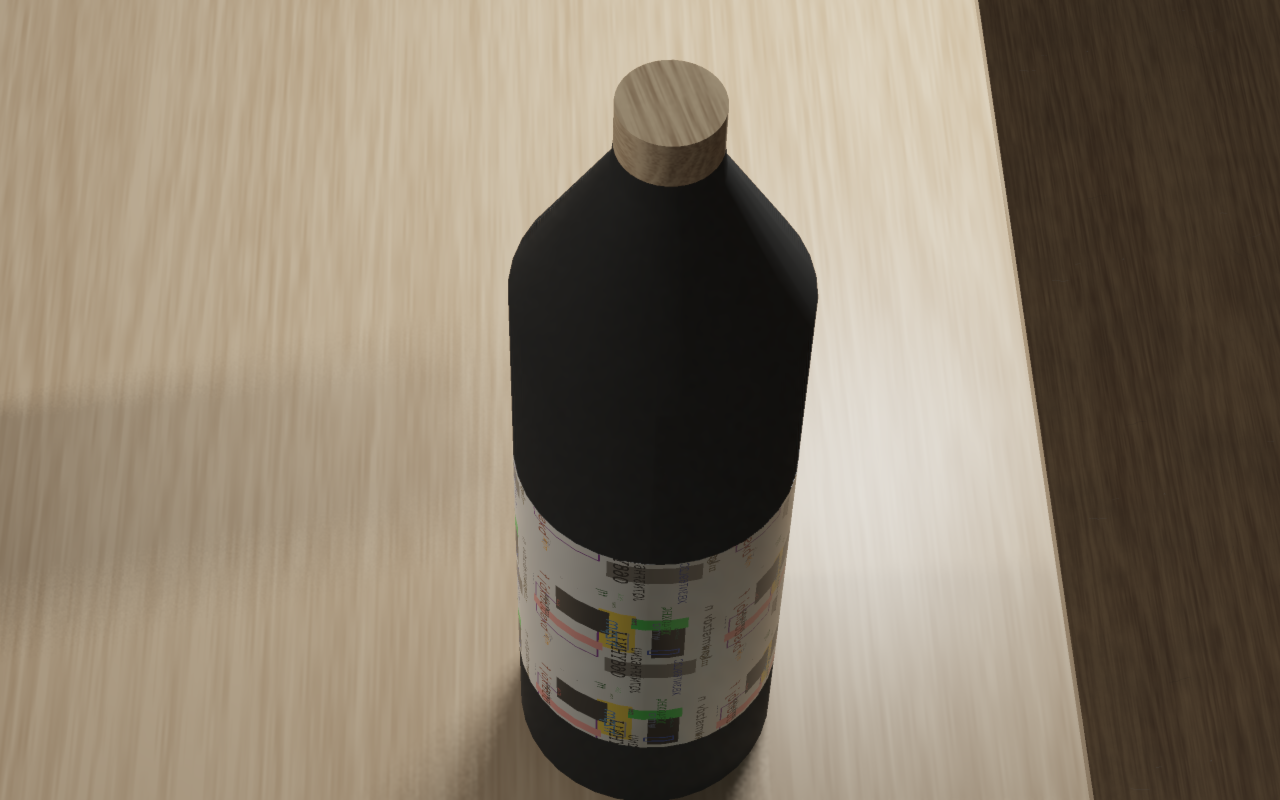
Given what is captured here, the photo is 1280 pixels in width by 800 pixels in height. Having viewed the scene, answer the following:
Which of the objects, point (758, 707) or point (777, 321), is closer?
point (777, 321)

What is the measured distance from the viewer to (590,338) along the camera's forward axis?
0.723 m

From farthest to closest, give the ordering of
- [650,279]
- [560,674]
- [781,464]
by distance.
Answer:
[560,674]
[781,464]
[650,279]

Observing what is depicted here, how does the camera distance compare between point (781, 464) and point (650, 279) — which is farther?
point (781, 464)

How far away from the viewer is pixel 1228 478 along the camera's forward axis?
2.013 meters

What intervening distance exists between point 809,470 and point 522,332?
0.914 ft

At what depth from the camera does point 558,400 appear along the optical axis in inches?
29.18

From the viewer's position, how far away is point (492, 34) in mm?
1123

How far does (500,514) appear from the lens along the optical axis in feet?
3.229

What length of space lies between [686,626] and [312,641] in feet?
0.606

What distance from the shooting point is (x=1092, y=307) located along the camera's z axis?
210.4 centimetres

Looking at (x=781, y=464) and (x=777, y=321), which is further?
(x=781, y=464)

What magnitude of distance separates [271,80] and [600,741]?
1.173 feet

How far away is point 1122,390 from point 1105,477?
0.084 meters

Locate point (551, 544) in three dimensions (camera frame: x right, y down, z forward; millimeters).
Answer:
(-27, 44, 807)

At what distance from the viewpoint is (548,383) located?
739 millimetres

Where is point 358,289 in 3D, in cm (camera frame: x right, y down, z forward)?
(-11.0, -4.3, 104.4)

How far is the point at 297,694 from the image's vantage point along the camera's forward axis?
3.081 feet

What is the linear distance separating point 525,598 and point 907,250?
0.276 metres

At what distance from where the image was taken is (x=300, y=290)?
3.421ft

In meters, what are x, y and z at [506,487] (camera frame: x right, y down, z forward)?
(-0.050, 0.033, 0.991)

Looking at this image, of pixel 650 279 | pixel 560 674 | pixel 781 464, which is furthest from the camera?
pixel 560 674
